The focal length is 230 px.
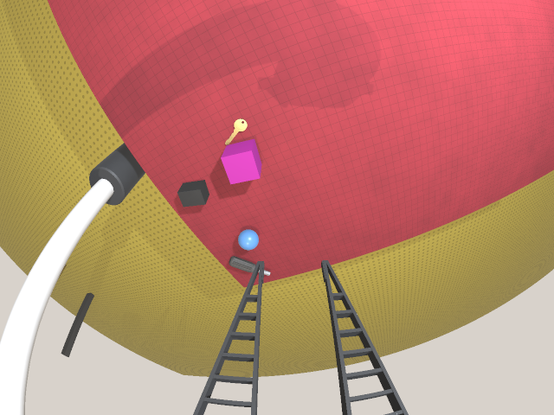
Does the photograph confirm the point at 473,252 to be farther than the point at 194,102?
Yes

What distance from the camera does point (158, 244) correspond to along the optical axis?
1.476m

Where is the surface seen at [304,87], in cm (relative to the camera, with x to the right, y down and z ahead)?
(3.8, -16.6, 29.5)

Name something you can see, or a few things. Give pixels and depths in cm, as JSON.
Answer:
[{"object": "cube", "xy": [241, 162], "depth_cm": 31.8}, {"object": "ball", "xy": [248, 239], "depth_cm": 42.5}, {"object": "key", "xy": [237, 128], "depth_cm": 32.9}, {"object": "block", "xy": [193, 193], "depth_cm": 36.5}, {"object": "screwdriver", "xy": [244, 264], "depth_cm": 49.6}]

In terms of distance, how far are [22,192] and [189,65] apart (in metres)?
2.292

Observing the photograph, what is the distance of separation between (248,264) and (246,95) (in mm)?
345

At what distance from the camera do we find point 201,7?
0.219m

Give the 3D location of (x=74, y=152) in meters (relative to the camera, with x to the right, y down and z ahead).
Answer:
(-1.235, -0.335, 1.023)

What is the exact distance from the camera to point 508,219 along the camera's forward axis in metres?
1.360

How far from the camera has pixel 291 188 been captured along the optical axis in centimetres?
39.7

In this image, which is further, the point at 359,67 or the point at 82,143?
the point at 82,143

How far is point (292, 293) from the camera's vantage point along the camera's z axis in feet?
5.961

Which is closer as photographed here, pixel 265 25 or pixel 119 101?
pixel 265 25

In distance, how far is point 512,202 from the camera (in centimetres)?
125.0

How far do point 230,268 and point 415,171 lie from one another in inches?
17.63

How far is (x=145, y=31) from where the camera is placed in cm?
23.0

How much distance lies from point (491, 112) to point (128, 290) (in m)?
2.681

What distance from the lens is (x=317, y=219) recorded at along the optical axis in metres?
0.440
